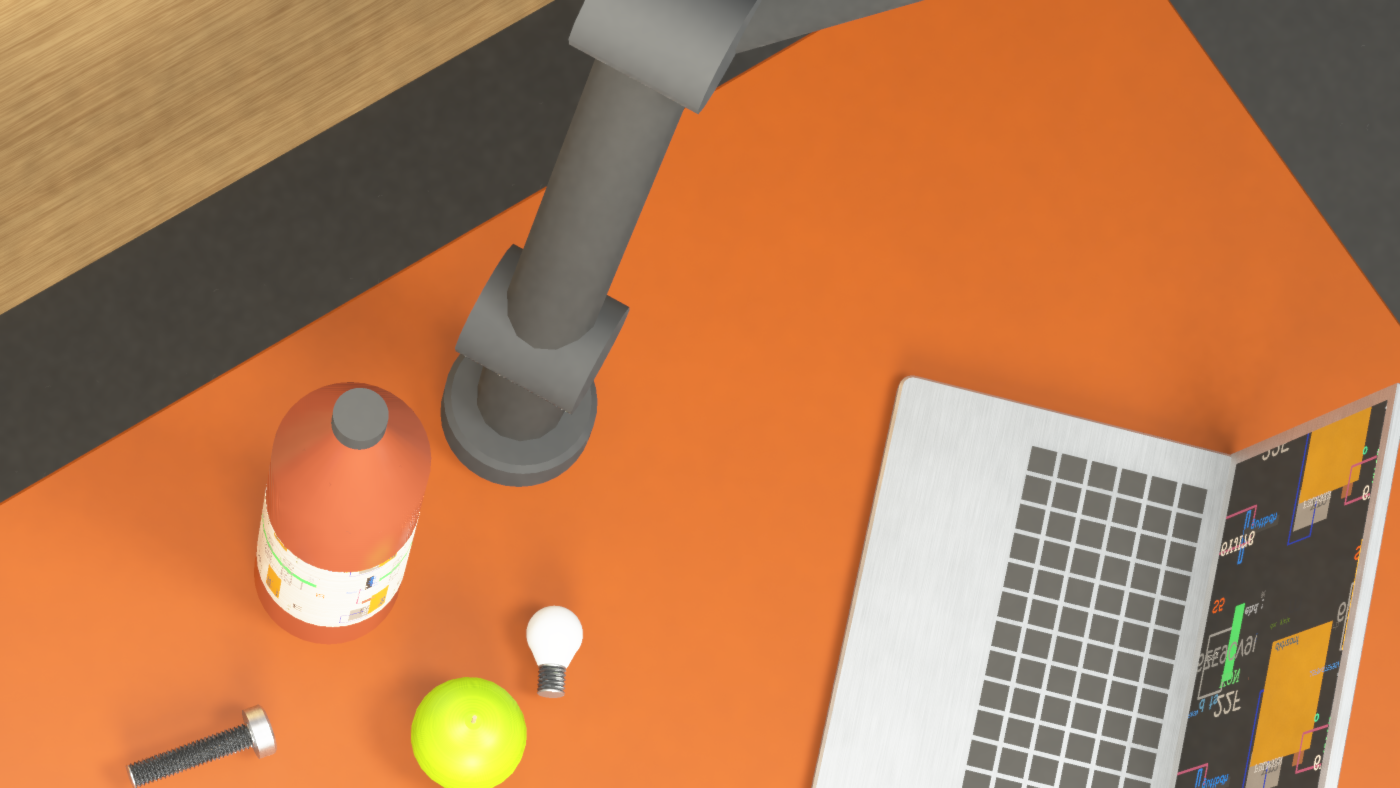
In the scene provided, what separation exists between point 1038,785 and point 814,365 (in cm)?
29.4

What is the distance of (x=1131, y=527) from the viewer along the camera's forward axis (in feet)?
9.94

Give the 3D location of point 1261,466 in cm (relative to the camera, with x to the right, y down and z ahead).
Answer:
(33.9, 4.4, 300.8)

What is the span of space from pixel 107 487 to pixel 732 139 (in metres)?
0.45

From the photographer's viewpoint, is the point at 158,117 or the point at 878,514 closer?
the point at 878,514

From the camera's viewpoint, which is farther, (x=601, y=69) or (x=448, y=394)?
(x=448, y=394)

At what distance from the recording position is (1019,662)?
299.3 centimetres

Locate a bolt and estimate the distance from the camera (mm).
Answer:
(208, 749), 2904 mm

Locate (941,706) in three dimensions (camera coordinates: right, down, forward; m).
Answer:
(0.145, 0.187, 2.978)

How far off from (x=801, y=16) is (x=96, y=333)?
1.37 m

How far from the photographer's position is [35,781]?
2.91 meters

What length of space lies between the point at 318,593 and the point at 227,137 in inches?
40.05

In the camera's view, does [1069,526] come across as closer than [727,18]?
No

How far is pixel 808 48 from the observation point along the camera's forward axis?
3.11 meters

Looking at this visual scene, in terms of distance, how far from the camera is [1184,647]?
3009 millimetres

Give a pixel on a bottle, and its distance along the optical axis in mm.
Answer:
(340,511), 2723 mm

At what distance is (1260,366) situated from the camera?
308.5 centimetres

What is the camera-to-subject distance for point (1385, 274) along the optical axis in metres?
4.02

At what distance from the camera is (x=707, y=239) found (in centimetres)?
306.4
